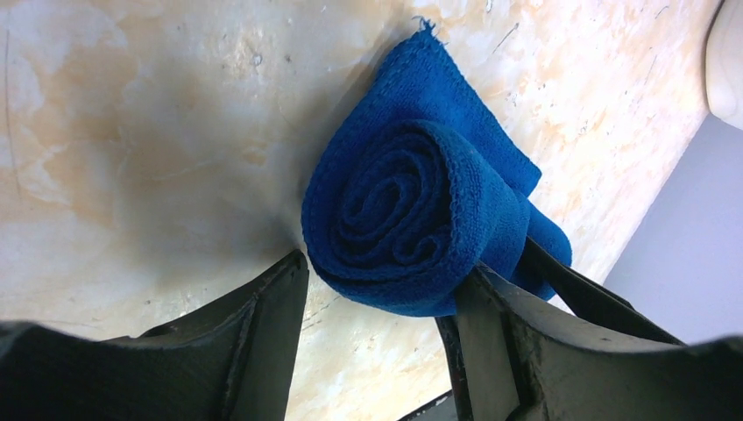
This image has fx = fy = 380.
lateral move to align with the blue towel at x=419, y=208 (m; use signs: + is right): +0.014
the blue towel camera range (m): 0.127
